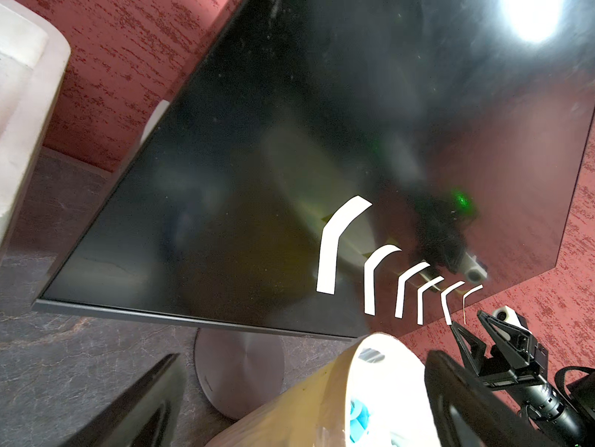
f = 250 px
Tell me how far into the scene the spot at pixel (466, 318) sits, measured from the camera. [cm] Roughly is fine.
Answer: approx. 75 centimeters
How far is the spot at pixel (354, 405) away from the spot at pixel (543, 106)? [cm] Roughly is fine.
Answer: approx. 35 centimeters
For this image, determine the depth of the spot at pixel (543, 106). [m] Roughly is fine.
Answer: approx. 0.14 meters
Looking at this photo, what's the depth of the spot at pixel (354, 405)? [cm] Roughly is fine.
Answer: approx. 33 centimeters
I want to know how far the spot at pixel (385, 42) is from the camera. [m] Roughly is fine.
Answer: approx. 0.10 meters
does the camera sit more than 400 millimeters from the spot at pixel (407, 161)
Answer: no
